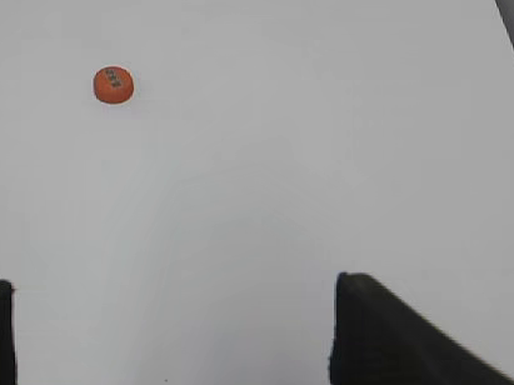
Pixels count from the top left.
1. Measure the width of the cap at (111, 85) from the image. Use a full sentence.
The real-world width of the cap at (111, 85) is close to 1.2 inches.
